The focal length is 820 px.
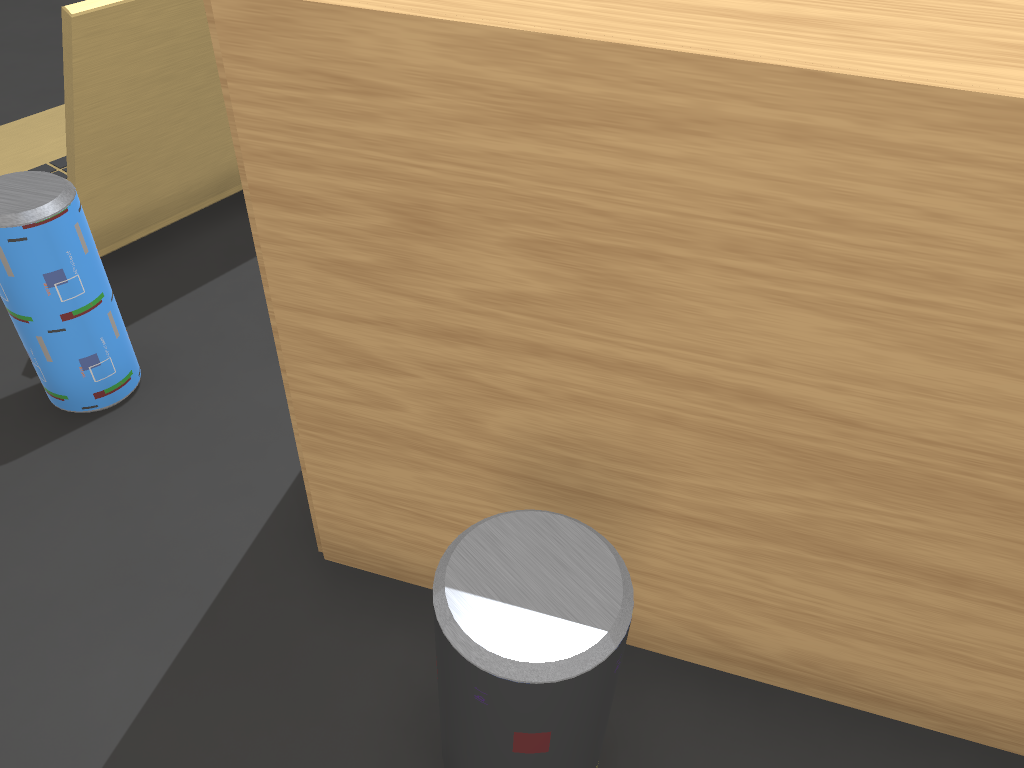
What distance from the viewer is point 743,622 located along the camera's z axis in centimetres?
35.1

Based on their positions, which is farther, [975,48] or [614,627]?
[614,627]

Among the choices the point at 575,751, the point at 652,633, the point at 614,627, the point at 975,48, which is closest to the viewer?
the point at 975,48

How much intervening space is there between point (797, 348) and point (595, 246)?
0.070 metres

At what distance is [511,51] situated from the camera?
0.222 metres

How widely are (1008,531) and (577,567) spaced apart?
0.146 meters

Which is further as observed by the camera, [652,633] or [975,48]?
[652,633]

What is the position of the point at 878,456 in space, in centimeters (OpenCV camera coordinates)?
(12.2, 2.4, 27.3)

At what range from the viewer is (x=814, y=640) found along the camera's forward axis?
1.132 feet

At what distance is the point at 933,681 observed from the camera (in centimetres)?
33.9

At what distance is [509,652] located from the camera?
24.9 centimetres

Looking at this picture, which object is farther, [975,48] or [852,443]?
[852,443]

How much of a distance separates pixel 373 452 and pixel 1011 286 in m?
0.239

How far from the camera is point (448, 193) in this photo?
25.7 cm

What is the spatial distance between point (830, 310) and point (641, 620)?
18.5 centimetres

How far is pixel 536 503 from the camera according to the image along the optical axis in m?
0.341

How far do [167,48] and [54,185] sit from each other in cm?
12.5

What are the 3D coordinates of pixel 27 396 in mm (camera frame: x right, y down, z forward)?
(-294, 8, 500)

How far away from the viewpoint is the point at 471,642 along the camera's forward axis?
0.251m

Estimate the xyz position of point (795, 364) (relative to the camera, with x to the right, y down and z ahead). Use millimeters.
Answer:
(89, -6, 260)

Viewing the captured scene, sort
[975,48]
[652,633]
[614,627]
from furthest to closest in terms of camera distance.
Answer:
[652,633] > [614,627] > [975,48]

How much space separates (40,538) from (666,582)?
1.037ft

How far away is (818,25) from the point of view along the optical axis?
0.227 m
